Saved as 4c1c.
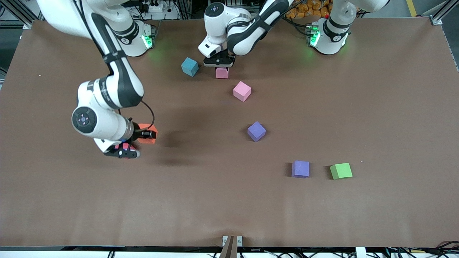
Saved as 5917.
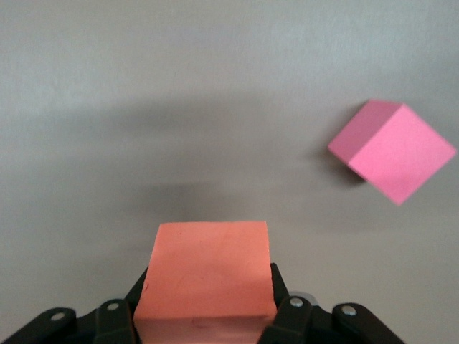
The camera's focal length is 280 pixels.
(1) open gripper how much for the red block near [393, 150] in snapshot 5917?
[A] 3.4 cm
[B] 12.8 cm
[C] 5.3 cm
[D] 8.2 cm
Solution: [D] 8.2 cm
